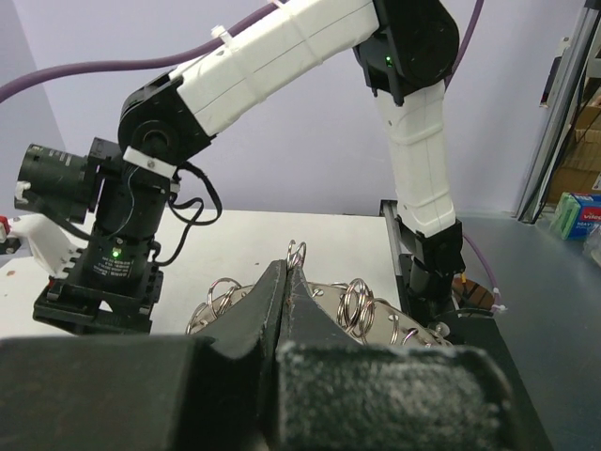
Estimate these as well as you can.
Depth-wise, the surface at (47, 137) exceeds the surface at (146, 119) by 50.5 centimeters.
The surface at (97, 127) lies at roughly 81.5 centimeters from the camera.
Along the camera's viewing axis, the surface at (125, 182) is 31.4 centimeters out.
